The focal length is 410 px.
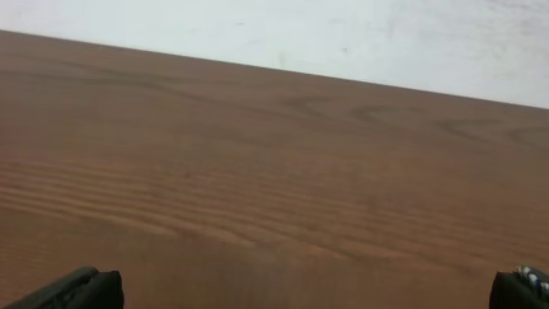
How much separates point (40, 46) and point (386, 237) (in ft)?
1.777

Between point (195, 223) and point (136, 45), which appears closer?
point (195, 223)

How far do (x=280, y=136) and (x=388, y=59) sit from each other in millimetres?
228

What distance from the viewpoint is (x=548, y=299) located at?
7.3 cm

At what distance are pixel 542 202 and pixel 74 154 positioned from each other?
46.0 cm

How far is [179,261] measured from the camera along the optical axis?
0.307 meters

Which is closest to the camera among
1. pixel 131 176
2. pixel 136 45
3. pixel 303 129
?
pixel 131 176

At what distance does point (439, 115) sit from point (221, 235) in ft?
1.157

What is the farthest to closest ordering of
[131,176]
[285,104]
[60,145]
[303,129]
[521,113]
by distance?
[521,113] → [285,104] → [303,129] → [60,145] → [131,176]

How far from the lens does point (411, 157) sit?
44.7 cm

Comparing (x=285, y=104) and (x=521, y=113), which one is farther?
(x=521, y=113)

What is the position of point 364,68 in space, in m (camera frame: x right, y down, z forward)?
(0.131, -0.126, 0.590)

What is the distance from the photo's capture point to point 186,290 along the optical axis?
28.7 centimetres

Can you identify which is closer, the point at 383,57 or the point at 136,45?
the point at 383,57

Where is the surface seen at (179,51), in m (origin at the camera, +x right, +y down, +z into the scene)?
(-0.137, -0.151, 0.616)

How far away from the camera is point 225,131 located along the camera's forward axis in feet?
1.502

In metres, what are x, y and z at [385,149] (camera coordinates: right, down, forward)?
(0.125, -0.006, 0.455)

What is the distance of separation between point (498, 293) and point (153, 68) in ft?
1.811

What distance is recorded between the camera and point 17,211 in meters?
0.335

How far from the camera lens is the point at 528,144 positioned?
1.614ft

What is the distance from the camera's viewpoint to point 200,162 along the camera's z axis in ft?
1.336

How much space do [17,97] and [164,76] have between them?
165 mm

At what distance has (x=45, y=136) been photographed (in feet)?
1.387
